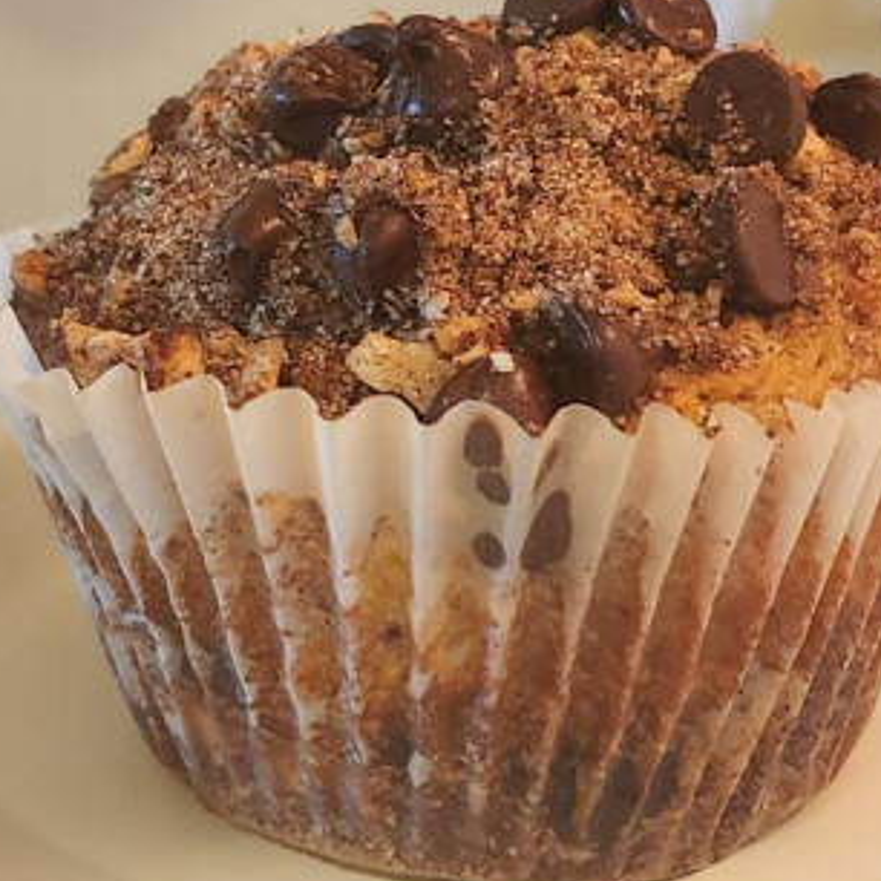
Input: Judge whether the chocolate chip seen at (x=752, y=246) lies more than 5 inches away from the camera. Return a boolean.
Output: true
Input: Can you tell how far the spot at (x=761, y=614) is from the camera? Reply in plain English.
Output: From the lens, the spot at (x=761, y=614) is about 20.8 centimeters away.
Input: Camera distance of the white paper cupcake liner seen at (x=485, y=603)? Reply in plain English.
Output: The range from the camera to the white paper cupcake liner seen at (x=485, y=603) is 20.1 centimeters.
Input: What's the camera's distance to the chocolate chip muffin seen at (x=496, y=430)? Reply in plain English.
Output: The chocolate chip muffin seen at (x=496, y=430) lies at roughly 19.1 centimeters from the camera.
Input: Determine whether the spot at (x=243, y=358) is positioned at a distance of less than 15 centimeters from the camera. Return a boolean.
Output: false
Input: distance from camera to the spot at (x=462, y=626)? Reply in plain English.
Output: In this image, the depth of the spot at (x=462, y=626) is roughly 20.2 centimeters.
